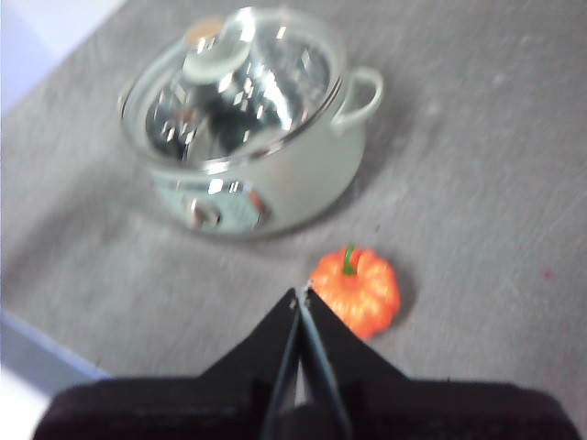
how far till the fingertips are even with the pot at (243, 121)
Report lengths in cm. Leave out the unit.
43.7
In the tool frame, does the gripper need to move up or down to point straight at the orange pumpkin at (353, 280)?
down
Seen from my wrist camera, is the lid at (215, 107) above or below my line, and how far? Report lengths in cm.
up: 1.4
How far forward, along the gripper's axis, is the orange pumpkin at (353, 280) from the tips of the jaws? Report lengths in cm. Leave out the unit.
20.5
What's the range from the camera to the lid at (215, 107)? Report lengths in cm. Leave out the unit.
52.2
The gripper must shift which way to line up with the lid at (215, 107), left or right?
left
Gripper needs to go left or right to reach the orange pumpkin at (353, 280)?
right
